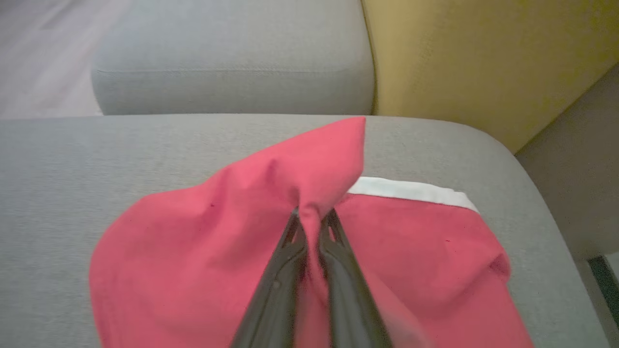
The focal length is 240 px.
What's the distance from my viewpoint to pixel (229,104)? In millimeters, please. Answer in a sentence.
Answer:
Seen from the camera, pixel (229,104) lies at a depth of 442 millimeters.
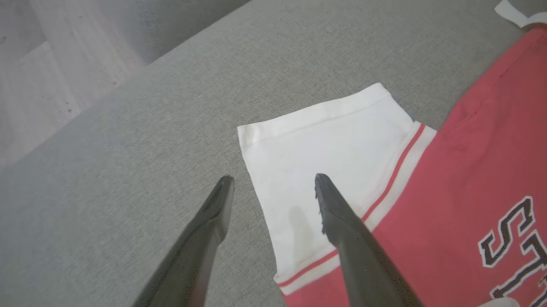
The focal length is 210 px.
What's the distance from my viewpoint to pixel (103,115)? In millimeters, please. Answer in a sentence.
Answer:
Seen from the camera, pixel (103,115) lies at a depth of 210 millimeters.
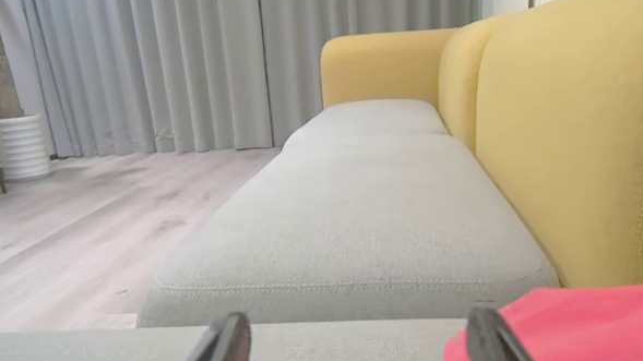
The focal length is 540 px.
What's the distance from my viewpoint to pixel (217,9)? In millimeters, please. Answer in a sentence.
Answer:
Seen from the camera, pixel (217,9) lies at a depth of 3895 millimeters.
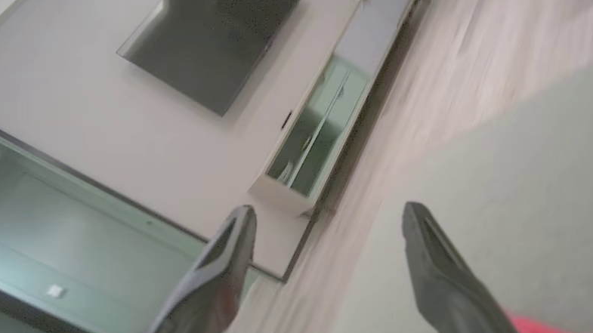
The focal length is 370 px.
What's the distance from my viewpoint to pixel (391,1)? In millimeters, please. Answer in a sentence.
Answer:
Seen from the camera, pixel (391,1) lies at a depth of 2851 millimeters.
